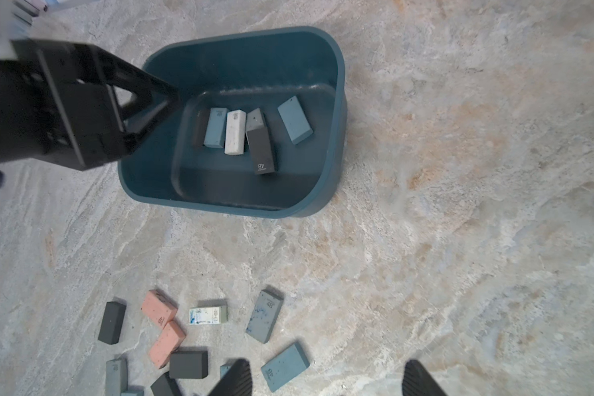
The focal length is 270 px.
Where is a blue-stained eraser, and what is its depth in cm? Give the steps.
Position in the image: (288, 364)
Edges: (266, 380), (304, 353)
Size in the image = √((304 - 266)² + (380 - 353)²) = 47 px
Actual size ≈ 4.7 cm
Distance = focal length · actual size / size in the image = 270 · 4.7 / 47 = 27.0 cm
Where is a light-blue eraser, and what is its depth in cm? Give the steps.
Position in the image: (291, 113)
Edges: (285, 101), (304, 140)
Size in the image = √((304 - 285)² + (140 - 101)²) = 43 px
Actual size ≈ 4.8 cm
Distance = focal length · actual size / size in the image = 270 · 4.8 / 43 = 30.1 cm
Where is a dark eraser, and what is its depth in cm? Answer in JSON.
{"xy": [115, 309], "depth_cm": 33.5}
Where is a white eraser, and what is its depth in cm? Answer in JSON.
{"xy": [235, 117], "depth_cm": 30.4}
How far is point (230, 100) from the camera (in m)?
0.332
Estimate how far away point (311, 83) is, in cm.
29.6
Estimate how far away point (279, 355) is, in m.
0.263
